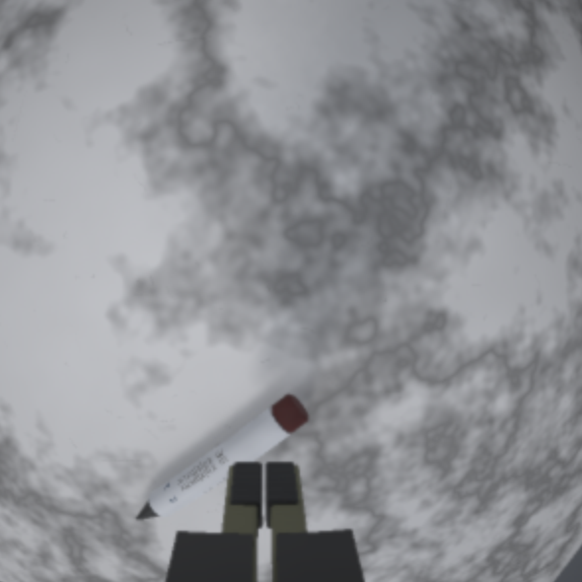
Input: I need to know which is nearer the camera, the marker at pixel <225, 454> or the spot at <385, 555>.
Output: That's the marker at pixel <225, 454>.
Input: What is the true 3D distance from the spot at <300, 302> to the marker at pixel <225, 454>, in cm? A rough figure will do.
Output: Looks like 6 cm.
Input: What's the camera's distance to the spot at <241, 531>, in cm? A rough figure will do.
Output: Roughly 8 cm from the viewpoint.
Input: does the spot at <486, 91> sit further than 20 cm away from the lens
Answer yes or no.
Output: No.
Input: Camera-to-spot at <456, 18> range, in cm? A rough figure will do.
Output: Maybe 11 cm.
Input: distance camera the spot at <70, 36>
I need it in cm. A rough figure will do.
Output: 10 cm, roughly.
